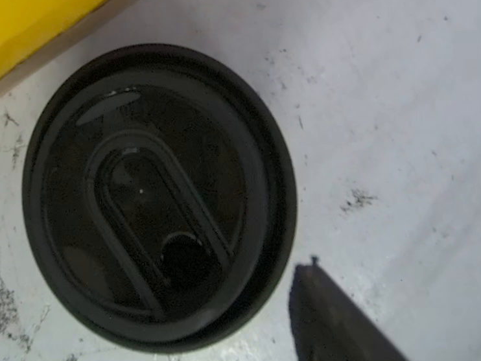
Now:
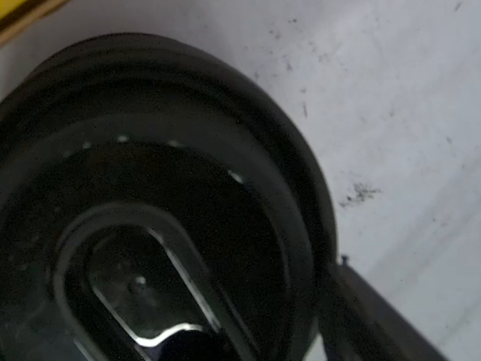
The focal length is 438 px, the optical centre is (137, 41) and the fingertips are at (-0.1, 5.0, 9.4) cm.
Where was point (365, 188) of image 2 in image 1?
[363, 194]
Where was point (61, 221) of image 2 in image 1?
[93, 143]
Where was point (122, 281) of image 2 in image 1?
[135, 198]
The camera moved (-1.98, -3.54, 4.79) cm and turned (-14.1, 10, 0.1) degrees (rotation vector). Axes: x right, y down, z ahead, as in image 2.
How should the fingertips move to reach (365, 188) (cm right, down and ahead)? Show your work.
Match in image 1: (363, 194)
Lens distortion: small
With the camera's turn undone = (363, 194) rotated by (14.1, -10, -0.1) degrees = (265, 74)
Parallax in y = 74 - 188 = -114 px
Pixels from centre = 74 - 41 = 33 px
Depth = (focal length × move down - pixels from centre × move ahead) / parallax = (438 × (-3.54) - 33 × 4.79) / (-114) = (-1550.52 - 158.07) / (-114) = -1708.59 / (-114) = 15.0 cm
Right of the camera ≈ 7.8 cm
Down from the camera ≈ 4.7 cm
Offset = (right, down, depth) - fingertips = (7.8, 4.7, 15.0) - (-0.1, 5.0, 9.4) = (7.9, -0.3, 5.6) cm
If I closed now, would that point be between the fingertips? no
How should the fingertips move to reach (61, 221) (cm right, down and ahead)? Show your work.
Match in image 1: (93, 143)
Lens distortion: small
With the camera's turn undone = (93, 143) rotated by (14.1, -10, -0.1) degrees = (16, 35)
Parallax in y = 35 - 221 = -186 px
Pixels from centre = 35 - 41 = -6 px
Depth = (focal length × move down - pixels from centre × move ahead) / parallax = (438 × (-3.54) - (-6) × 4.79) / (-186) = (-1550.52 - (-28.74)) / (-186) = -1521.78 / (-186) = 8.2 cm
Right of the camera ≈ -1.4 cm
Down from the camera ≈ 3.2 cm
Offset = (right, down, depth) - fingertips = (-1.4, 3.2, 8.2) - (-0.1, 5.0, 9.4) = (-1.3, -1.8, -1.2) cm
If I closed now, would that point be between the fingertips? no
